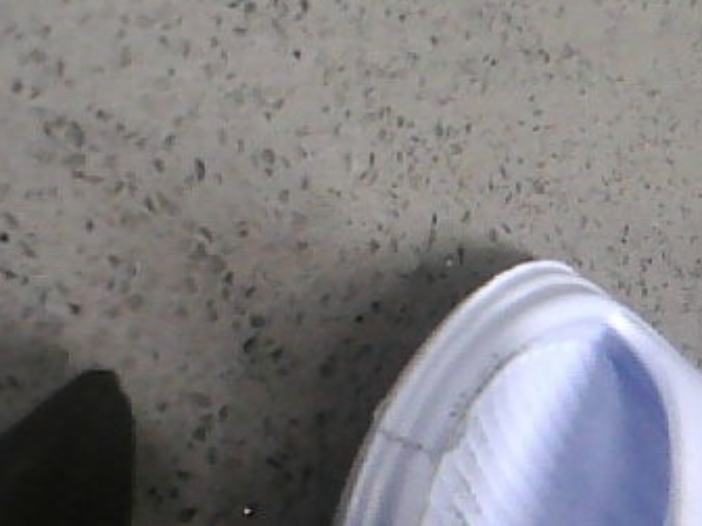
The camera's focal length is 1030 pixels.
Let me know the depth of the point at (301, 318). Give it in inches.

approximately 6.8 inches

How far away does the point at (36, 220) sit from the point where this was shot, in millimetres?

approximately 143 millimetres

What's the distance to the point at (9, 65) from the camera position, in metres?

approximately 0.140 metres

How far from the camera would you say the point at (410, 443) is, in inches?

approximately 5.9 inches

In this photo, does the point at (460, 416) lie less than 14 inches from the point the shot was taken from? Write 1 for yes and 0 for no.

1

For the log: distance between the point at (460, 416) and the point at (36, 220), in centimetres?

approximately 6.7 centimetres

